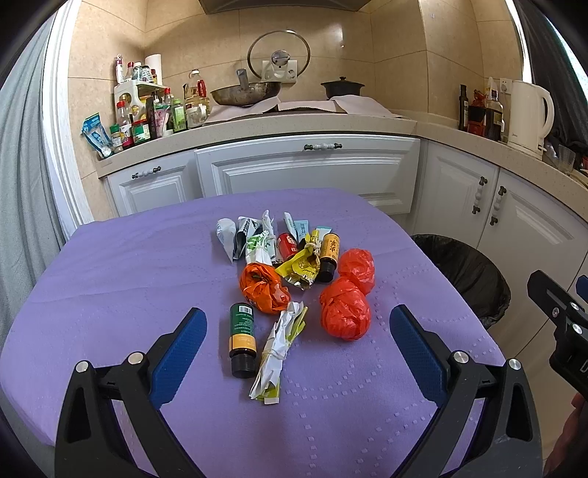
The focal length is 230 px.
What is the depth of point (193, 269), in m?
0.284
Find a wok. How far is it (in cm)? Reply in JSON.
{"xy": [243, 92], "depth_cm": 69.7}
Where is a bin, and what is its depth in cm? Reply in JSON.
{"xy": [467, 272], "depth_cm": 40.6}
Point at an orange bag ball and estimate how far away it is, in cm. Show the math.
Location: (263, 287)
Edges: (247, 301), (280, 276)
Apparent size = √((280 − 247)² + (301 − 276)²) = 41 px
True size ≈ 4.1 cm
Distance = focal length × true size / apparent size = 230 × 4.1 / 41 = 23.0 cm
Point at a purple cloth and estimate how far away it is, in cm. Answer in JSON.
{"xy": [110, 279], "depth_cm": 26.5}
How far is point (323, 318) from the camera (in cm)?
18.3
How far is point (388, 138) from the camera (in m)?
0.663
